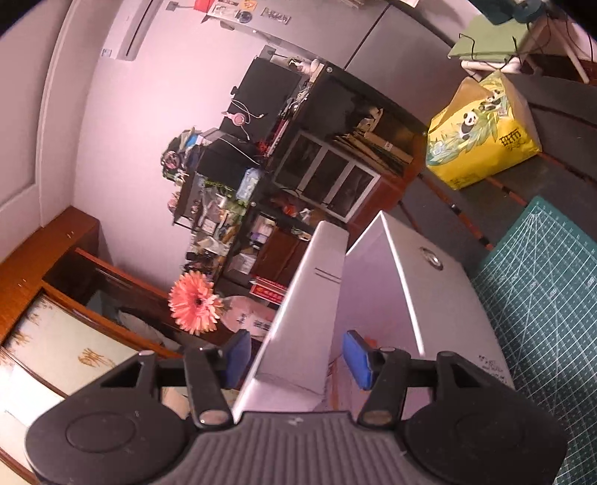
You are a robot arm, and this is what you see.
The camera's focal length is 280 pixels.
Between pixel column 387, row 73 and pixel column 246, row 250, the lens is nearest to pixel column 387, row 73.
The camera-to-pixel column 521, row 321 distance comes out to 0.16 metres.
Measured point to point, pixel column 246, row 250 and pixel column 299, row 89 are 1.25 metres apart.
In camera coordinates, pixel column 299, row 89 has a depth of 1.54 metres.
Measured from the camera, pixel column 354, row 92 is 1.57 metres away.
